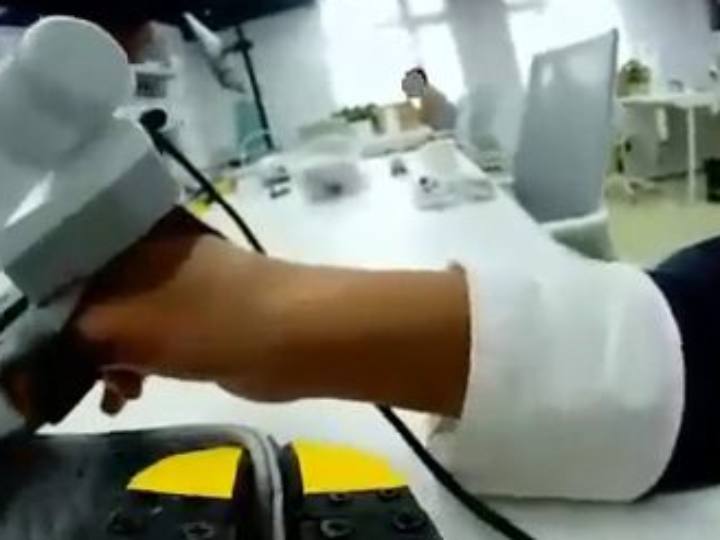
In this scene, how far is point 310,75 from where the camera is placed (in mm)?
5232

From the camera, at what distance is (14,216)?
0.344ft

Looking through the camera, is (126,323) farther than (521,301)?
No

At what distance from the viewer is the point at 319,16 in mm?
5070

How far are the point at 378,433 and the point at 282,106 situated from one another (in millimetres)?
5595

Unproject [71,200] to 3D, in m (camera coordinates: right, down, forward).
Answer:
(-0.080, -0.019, 0.111)

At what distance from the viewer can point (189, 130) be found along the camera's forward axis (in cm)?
474.0

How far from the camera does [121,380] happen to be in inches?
6.56

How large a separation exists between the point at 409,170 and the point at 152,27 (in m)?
4.368

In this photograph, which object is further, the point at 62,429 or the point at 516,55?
the point at 516,55

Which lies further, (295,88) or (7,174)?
(295,88)

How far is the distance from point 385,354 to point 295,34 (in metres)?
5.833

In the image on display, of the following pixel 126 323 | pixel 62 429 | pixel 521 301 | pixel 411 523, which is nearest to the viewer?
pixel 411 523

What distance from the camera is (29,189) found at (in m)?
0.106

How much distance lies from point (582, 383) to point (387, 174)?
1087mm

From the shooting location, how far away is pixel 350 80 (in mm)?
5178

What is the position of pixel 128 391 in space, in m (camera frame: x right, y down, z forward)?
(-0.092, 0.052, 0.170)

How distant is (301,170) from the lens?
0.991 meters

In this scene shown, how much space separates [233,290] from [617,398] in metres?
0.137

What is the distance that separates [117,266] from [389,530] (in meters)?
0.118

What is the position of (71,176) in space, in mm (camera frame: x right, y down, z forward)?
(-80, -26, 111)

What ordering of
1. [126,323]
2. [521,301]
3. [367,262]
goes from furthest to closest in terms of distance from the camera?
[367,262] → [521,301] → [126,323]

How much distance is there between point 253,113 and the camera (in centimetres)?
201.3
